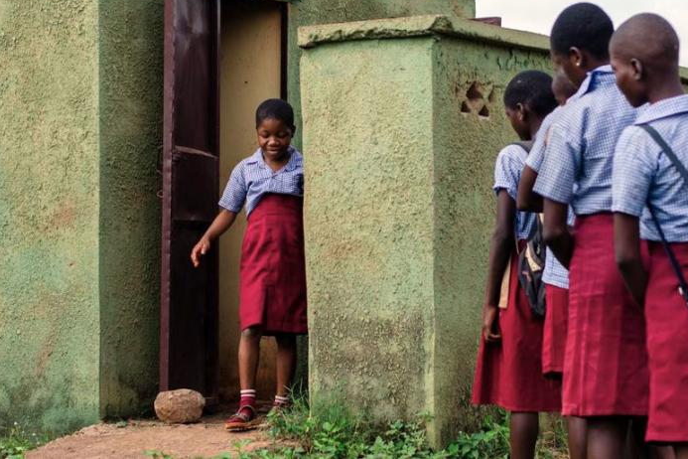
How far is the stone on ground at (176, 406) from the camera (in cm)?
646.5
